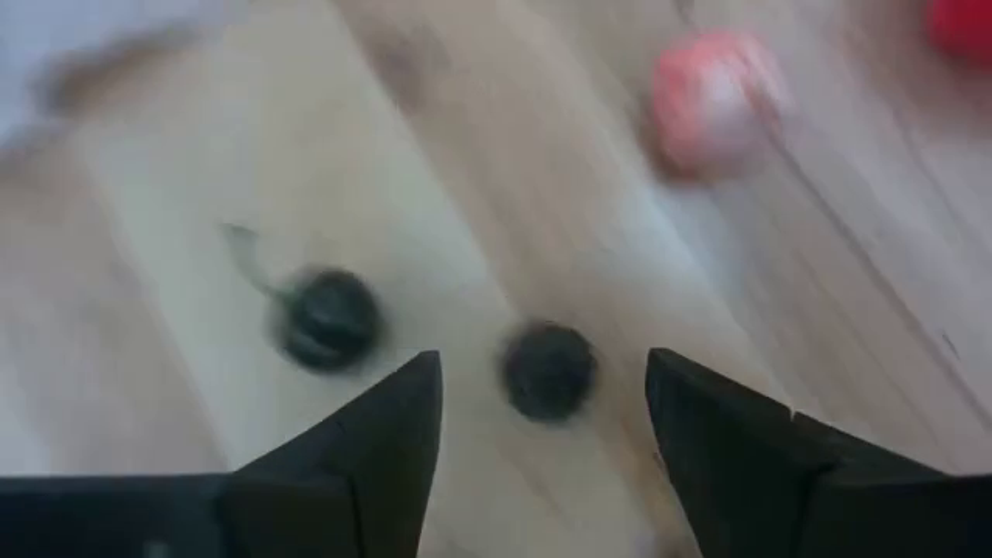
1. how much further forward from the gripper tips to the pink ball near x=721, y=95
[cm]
Around 1.5 cm to go.
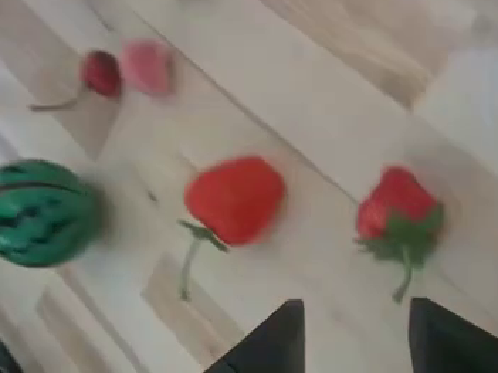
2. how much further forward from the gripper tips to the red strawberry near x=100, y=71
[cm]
Around 17.5 cm to go.
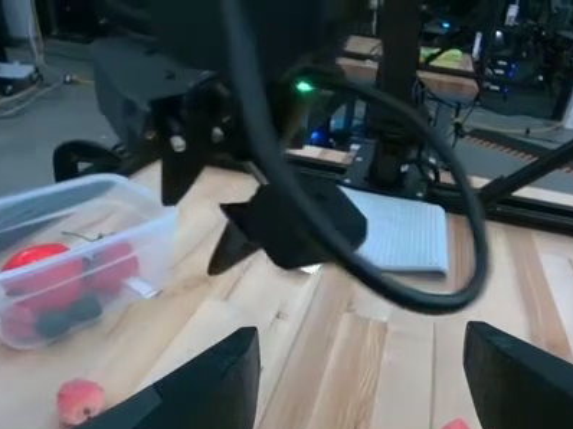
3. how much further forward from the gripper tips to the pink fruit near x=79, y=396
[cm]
Around 16.4 cm to go.
